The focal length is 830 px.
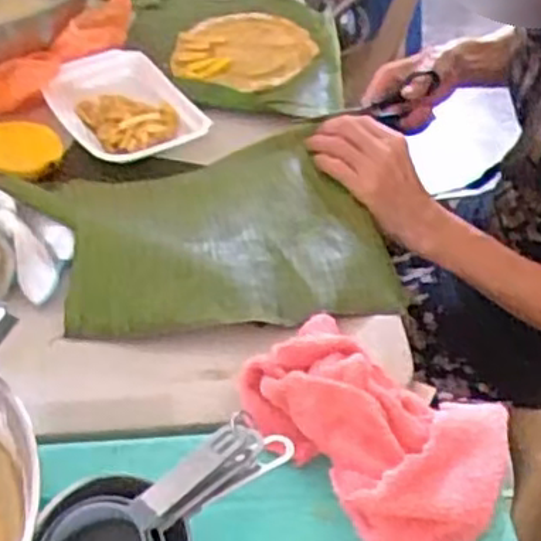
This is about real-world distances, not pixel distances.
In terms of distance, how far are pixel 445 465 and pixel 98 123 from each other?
0.492m

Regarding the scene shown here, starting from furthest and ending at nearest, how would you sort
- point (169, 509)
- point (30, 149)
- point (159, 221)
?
point (30, 149)
point (159, 221)
point (169, 509)

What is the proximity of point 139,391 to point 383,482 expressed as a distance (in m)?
0.189

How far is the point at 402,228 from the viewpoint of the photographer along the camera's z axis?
29.09 inches

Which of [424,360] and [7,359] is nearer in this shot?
[7,359]

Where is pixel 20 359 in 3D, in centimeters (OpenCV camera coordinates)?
(-18.1, 6.4, 59.4)

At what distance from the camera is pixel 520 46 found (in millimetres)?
865

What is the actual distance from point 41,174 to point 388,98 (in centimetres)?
35.1

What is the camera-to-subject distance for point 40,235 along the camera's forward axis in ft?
2.144

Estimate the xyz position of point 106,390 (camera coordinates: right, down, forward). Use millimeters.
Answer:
(-115, 84, 577)

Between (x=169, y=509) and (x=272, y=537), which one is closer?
(x=169, y=509)

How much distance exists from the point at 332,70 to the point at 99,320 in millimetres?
440

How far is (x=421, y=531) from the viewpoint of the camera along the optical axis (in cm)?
48.1

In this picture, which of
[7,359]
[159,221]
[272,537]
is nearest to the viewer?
[272,537]

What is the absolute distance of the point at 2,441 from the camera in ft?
1.557

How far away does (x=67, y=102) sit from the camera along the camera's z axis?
2.911 ft

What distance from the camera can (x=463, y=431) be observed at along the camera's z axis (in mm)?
527

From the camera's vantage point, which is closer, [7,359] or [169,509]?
[169,509]

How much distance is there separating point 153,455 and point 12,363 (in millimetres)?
130

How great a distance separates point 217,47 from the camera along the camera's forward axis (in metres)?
0.942

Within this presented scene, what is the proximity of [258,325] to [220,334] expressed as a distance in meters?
0.029

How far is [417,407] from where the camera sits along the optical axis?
1.789 ft

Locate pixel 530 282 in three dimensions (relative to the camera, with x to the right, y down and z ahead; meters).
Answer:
(0.225, 0.011, 0.734)
